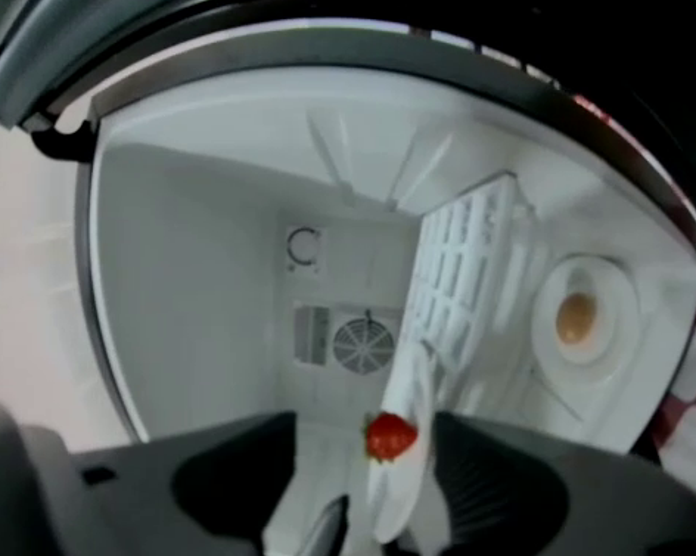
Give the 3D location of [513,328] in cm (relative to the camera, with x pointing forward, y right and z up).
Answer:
(26.6, 23.6, -6.5)

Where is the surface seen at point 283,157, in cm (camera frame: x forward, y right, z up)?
(11.2, -3.4, 6.5)

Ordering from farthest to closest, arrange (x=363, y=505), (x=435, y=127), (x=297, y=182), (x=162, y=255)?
(x=363, y=505) > (x=297, y=182) > (x=162, y=255) > (x=435, y=127)

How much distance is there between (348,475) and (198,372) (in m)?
0.246

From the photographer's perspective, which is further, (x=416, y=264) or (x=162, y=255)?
(x=416, y=264)

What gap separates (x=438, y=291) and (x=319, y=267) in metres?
0.161

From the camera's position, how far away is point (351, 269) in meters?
0.276

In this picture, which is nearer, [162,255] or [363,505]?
[162,255]

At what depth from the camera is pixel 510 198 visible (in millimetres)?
87

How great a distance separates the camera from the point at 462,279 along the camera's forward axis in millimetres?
121

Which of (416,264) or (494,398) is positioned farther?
(494,398)

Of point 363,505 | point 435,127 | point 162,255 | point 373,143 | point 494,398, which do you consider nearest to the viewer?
point 435,127

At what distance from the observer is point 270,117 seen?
7.4 centimetres

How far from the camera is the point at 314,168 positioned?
0.129 m

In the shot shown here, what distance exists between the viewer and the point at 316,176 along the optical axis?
0.142 meters

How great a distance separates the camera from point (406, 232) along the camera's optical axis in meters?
0.263

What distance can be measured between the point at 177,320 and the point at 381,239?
221 mm

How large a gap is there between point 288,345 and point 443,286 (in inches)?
9.10

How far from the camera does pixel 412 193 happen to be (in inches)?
6.08

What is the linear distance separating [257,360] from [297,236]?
164 millimetres

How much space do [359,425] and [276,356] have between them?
0.176 metres

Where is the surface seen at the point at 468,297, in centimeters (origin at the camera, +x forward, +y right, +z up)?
(11.0, 6.4, -0.9)

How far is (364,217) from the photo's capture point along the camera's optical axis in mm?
259
